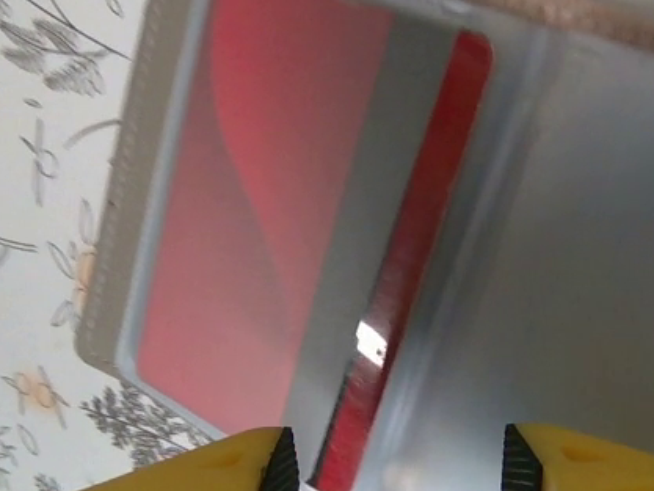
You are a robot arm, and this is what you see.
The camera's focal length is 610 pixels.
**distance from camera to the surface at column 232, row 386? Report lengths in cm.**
12 cm

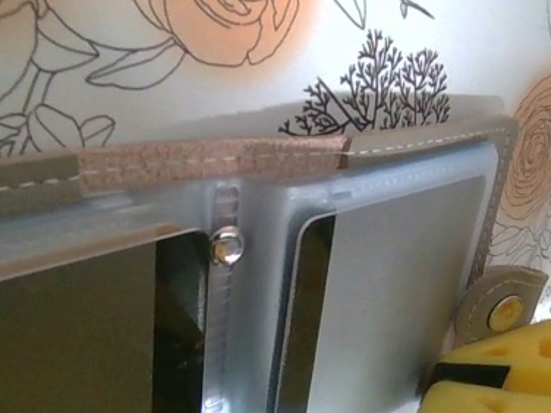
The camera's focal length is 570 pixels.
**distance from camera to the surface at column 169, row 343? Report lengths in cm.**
8 cm

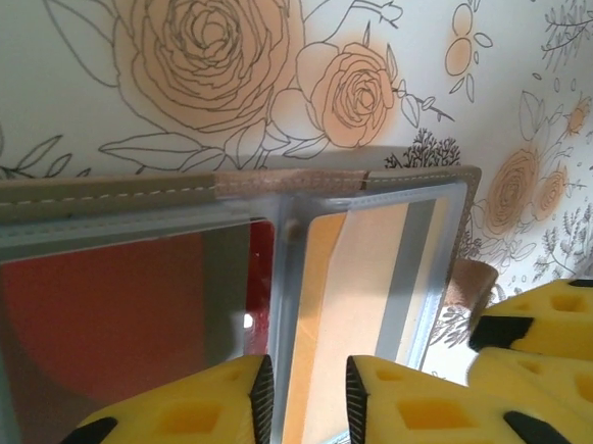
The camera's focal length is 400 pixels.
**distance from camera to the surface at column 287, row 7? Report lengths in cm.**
9 cm

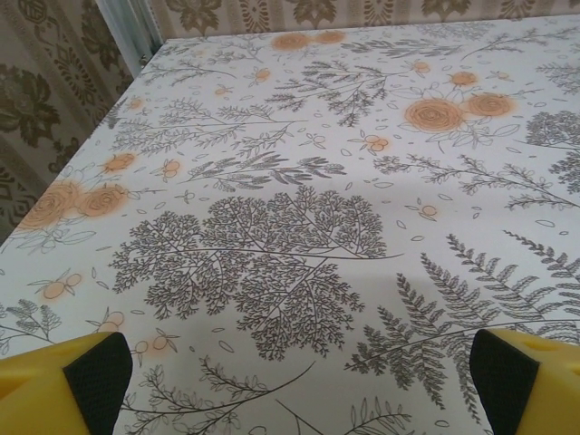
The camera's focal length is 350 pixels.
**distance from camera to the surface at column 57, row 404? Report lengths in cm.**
7 cm

